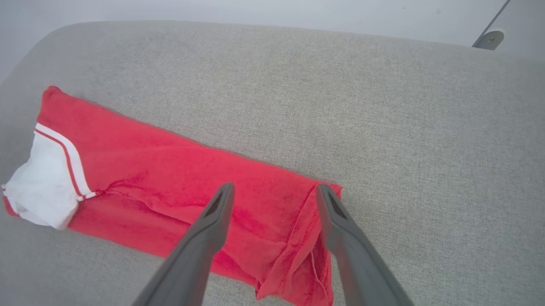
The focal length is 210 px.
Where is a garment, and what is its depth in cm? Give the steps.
Position in the image: (118, 181)
Edge pixels: (163, 256), (203, 145)
Size in the image = sqrt((203 - 163)^2 + (256 - 145)^2) = 118 px
Real size ≈ 12.3 cm
Distance = focal length * real size / size in the image = 210 * 12.3 / 118 = 21.9 cm
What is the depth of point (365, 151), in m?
0.229
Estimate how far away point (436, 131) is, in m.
0.232
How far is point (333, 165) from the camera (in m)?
0.227
